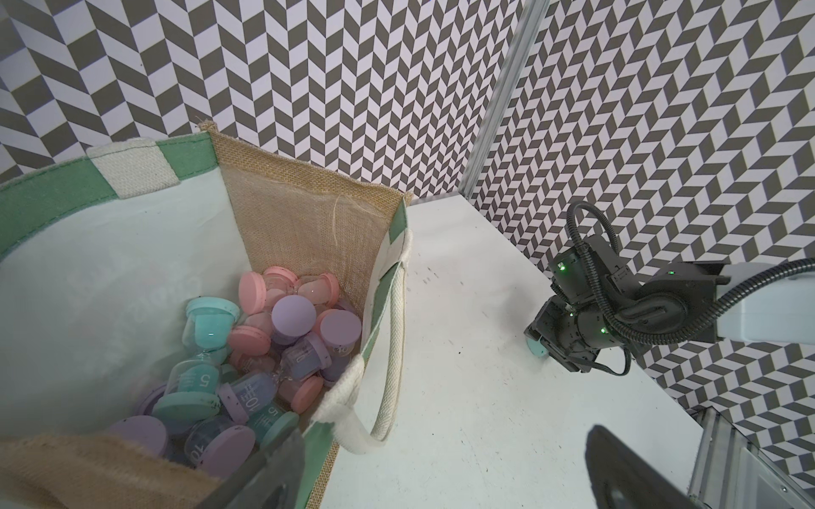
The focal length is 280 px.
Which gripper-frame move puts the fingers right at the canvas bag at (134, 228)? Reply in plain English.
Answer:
The canvas bag is 23.5cm to the left, 1.0cm up and 15.7cm forward.
